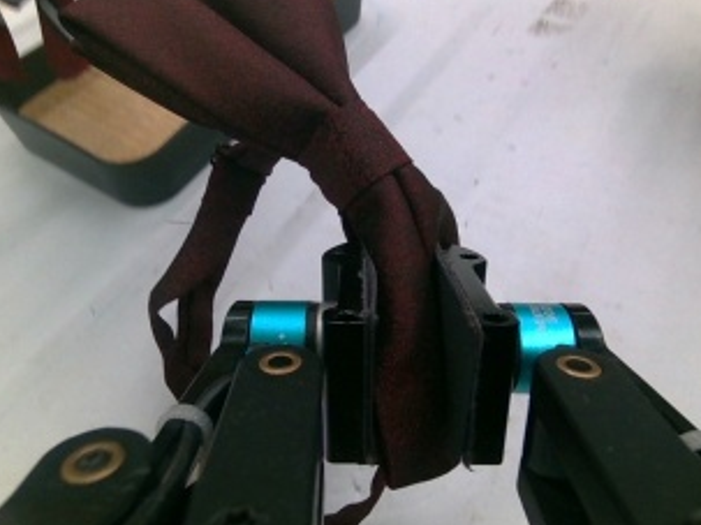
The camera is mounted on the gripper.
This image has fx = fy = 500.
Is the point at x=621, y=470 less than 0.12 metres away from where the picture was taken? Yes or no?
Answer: Yes.
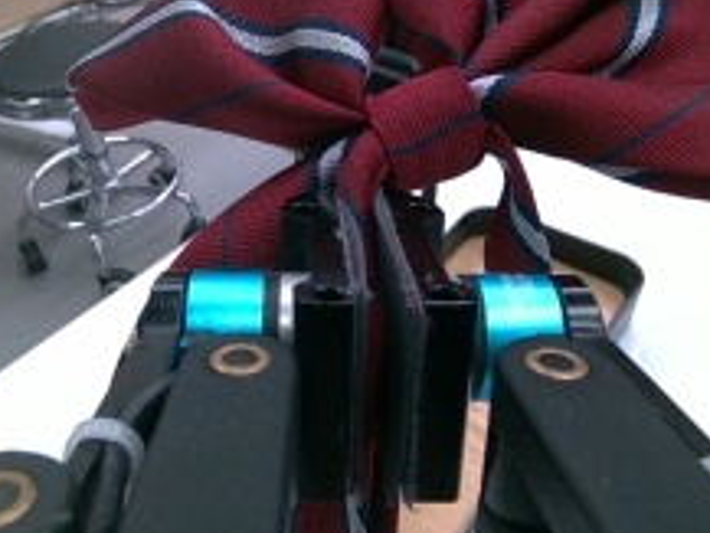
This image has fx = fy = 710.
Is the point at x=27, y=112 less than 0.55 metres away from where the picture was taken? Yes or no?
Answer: No.
